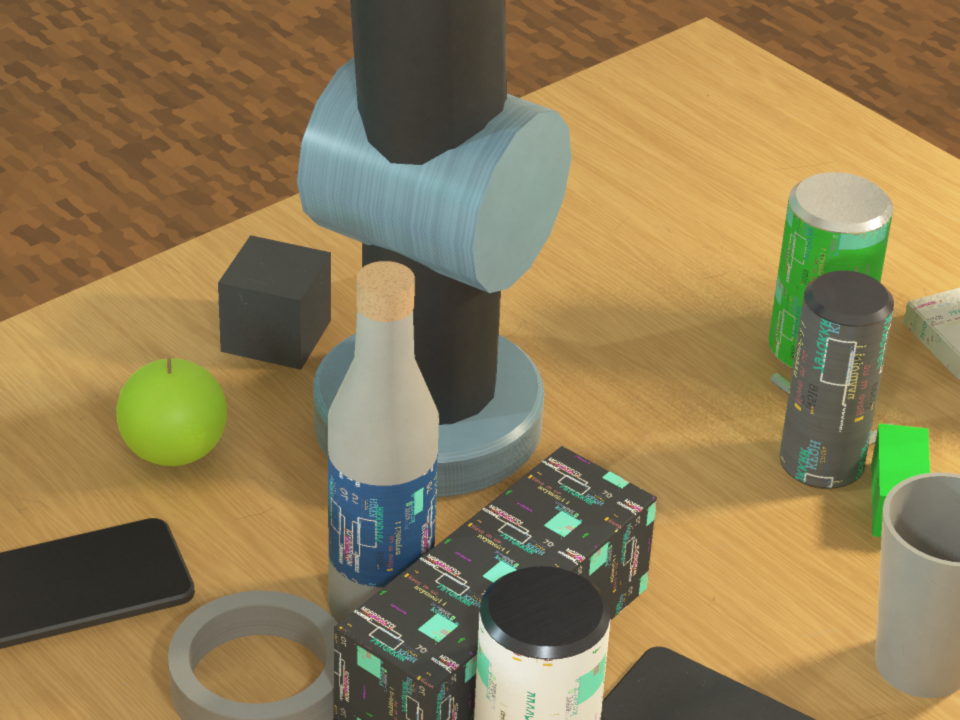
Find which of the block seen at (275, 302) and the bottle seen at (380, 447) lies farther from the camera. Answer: block
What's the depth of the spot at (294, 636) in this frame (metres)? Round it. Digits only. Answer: 1.3
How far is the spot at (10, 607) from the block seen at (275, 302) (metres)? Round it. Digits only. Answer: 0.3
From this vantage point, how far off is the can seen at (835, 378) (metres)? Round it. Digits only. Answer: 1.4
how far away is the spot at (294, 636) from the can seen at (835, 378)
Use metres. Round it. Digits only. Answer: 0.4
